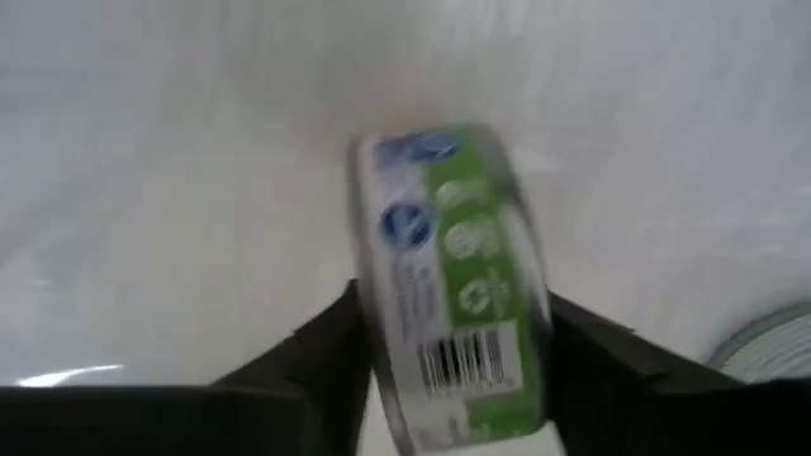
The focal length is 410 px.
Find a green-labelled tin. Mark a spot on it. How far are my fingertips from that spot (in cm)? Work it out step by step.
Where the fingertips would meet: pixel (450, 301), depth ≈ 10.9 cm
Green-labelled tin: pixel (450, 285), depth ≈ 7.6 cm
Forward = object depth - fingertip depth = 7.6 - 10.9 = -3.3 cm
Right of the fingertips ≈ -0.3 cm
Down from the fingertips ≈ -0.8 cm
Distance = √(forward² + right² + down²) = √((-3.3)² + (-0.3)² + (-0.8)²) = 3.4 cm
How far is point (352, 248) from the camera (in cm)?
15.9
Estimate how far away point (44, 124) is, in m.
0.124
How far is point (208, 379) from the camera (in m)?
0.185
